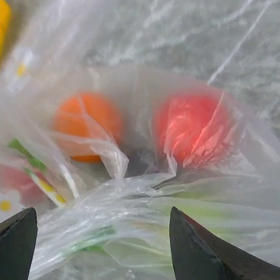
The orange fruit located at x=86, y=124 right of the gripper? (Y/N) N
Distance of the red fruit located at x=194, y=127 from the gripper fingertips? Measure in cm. 19.8
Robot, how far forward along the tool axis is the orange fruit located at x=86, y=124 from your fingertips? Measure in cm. 17.0
